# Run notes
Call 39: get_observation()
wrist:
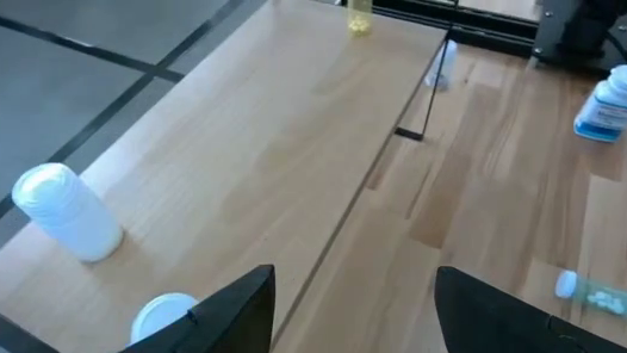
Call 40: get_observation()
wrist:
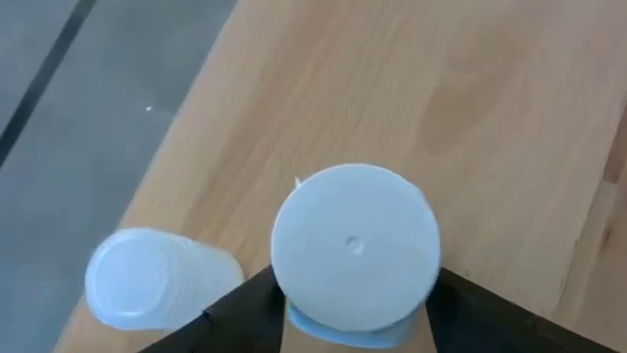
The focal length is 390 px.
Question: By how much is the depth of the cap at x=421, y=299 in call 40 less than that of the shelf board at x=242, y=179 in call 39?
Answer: 19.7 cm

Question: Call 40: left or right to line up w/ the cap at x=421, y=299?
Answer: Right

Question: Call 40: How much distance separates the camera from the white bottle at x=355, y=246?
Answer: About 8.6 cm

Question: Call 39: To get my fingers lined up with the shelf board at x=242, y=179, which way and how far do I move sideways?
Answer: 7.3 cm left

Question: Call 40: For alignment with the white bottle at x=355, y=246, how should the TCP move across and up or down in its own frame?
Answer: 0.4 cm left, 2.0 cm up

